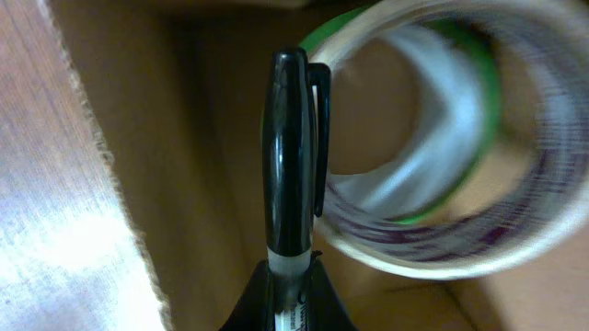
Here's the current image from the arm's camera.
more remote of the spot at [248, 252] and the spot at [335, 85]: the spot at [248, 252]
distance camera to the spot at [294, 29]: 14.9 cm
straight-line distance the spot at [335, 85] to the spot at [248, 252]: 11.6 cm
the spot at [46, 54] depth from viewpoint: 14.8 cm
